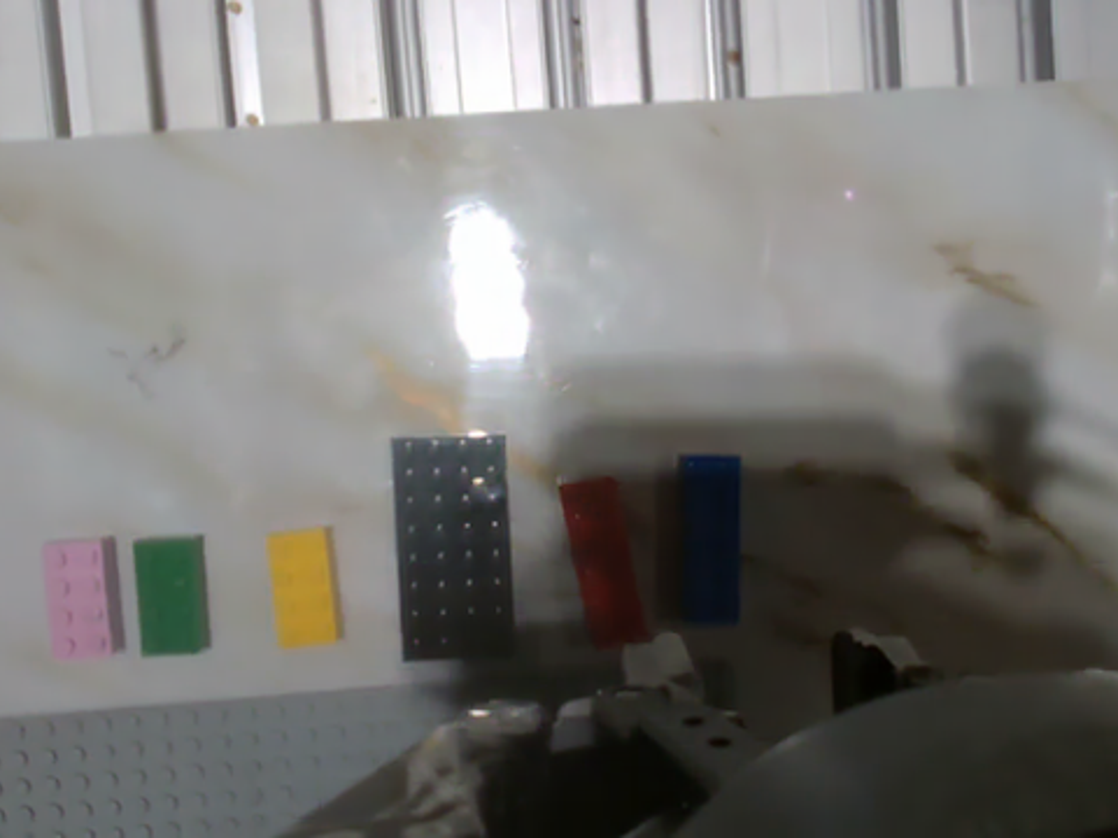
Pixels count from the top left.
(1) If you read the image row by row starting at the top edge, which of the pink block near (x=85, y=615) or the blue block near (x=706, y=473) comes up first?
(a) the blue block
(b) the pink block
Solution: (a)
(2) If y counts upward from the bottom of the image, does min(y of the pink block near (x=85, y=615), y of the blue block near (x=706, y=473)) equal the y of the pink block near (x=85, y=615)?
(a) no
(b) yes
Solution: (b)
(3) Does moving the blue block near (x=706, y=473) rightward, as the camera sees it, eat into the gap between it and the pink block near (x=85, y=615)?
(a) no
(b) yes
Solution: (a)
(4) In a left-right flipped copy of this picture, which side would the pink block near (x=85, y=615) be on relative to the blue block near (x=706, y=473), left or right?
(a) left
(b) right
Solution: (b)
